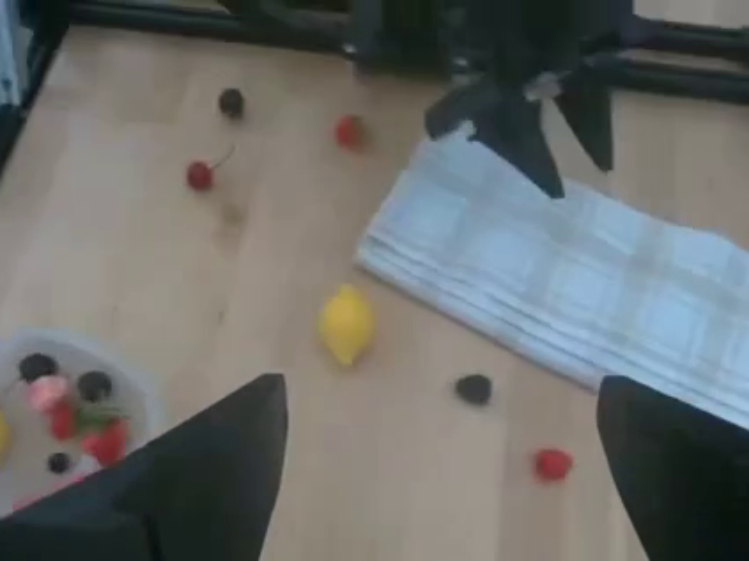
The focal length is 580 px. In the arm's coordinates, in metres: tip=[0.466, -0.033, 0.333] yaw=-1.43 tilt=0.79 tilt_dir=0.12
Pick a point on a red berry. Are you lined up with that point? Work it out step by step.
Red berry: pixel (551, 459)
Spot straight below the gripper: (380, 531)
Offset right in the image ≈ 0.125 m
Offset up in the image ≈ 0.049 m
Image right, in the arm's axes = (cos(yaw), sin(yaw)) = (cos(-1.43), sin(-1.43)) = (0.140, -0.990)
Image up, in the arm's axes = (-sin(yaw), cos(yaw)) = (0.990, 0.140)
Move = offset right · image right + offset up · image up = 0.125 · (0.140, -0.990) + 0.049 · (0.990, 0.140) = (0.066, -0.117) m
Goal = tip + move = (0.466, -0.033) + (0.066, -0.117) = (0.532, -0.150) m
Length of the move = √(0.066² + (-0.117)²) = 0.134 m
Lined up (within 0.02 m)? 0.134 ≥ 0.02, so no
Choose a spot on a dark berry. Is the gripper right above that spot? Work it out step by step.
Dark berry: pixel (36, 365)
Spot straight below the gripper: (380, 531)
Offset right in the image ≈ -0.260 m
Offset up in the image ≈ 0.114 m
Image right, in the arm's axes = (cos(yaw), sin(yaw)) = (cos(-1.43), sin(-1.43)) = (0.140, -0.990)
Image up, in the arm's axes = (-sin(yaw), cos(yaw)) = (0.990, 0.140)
Move = offset right · image right + offset up · image up = -0.260 · (0.140, -0.990) + 0.114 · (0.990, 0.140) = (0.076, 0.273) m
Goal = tip + move = (0.466, -0.033) + (0.076, 0.273) = (0.542, 0.240) m
Length of the move = √(0.076² + 0.273²) = 0.283 m
Lined up (within 0.02 m)? 0.283 ≥ 0.02, so no
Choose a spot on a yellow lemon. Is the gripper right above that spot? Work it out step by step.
Yellow lemon: pixel (347, 315)
Spot straight below the gripper: (380, 531)
Offset right in the image ≈ -0.025 m
Offset up in the image ≈ 0.149 m
Image right, in the arm's axes = (cos(yaw), sin(yaw)) = (cos(-1.43), sin(-1.43)) = (0.140, -0.990)
Image up, in the arm's axes = (-sin(yaw), cos(yaw)) = (0.990, 0.140)
Move = offset right · image right + offset up · image up = -0.025 · (0.140, -0.990) + 0.149 · (0.990, 0.140) = (0.144, 0.046) m
Goal = tip + move = (0.466, -0.033) + (0.144, 0.046) = (0.610, 0.013) m
Length of the move = √(0.144² + 0.046²) = 0.151 m
Lined up (within 0.02 m)? 0.151 ≥ 0.02, so no
